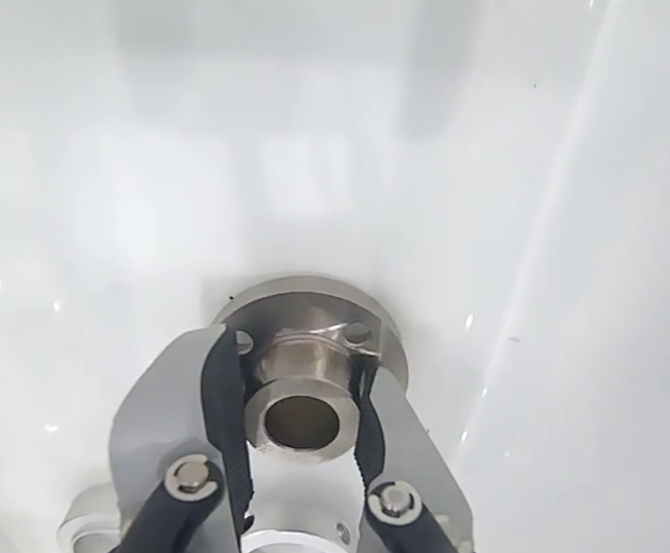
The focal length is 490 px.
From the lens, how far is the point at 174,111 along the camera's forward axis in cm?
10.9

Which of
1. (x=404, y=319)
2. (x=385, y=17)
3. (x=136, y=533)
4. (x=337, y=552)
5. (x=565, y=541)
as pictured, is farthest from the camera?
(x=565, y=541)

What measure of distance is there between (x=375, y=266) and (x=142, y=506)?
0.076m

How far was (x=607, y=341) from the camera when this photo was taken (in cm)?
13.5

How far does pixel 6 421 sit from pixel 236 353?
0.309ft

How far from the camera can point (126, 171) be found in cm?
11.4

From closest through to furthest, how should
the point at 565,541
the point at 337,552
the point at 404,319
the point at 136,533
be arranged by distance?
1. the point at 136,533
2. the point at 404,319
3. the point at 337,552
4. the point at 565,541

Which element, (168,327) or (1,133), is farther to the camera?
(168,327)

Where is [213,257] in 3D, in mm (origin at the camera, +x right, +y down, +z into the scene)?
(-30, -5, 123)

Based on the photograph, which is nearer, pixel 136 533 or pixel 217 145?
pixel 136 533

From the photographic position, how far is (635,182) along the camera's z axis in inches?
4.61

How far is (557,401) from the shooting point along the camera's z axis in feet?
0.474

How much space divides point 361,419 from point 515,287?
5.1cm

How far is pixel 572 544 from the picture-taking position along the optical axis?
0.179 meters

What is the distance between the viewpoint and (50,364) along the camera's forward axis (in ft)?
0.450

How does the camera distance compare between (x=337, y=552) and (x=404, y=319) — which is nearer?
(x=404, y=319)

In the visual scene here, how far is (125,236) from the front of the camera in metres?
0.121

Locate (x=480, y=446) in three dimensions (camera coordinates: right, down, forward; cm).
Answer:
(4.7, 5.3, 15.2)

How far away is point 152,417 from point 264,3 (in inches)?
3.18

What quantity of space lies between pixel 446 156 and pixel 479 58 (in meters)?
0.019

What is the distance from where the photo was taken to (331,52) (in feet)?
0.344

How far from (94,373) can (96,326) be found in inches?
0.69

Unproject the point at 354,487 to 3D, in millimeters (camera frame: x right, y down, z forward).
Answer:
(7, 72, 160)
